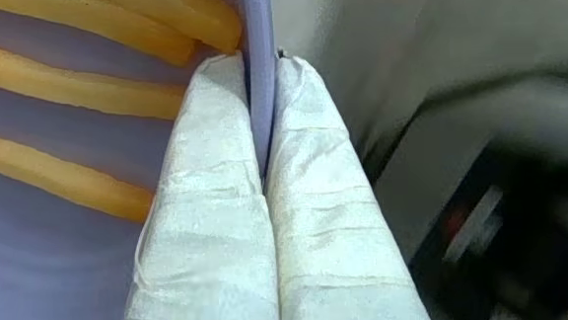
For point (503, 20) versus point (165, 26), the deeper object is point (503, 20).
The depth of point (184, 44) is 147 mm.
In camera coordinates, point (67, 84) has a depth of 164 mm.
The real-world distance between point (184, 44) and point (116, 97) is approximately 27 mm.
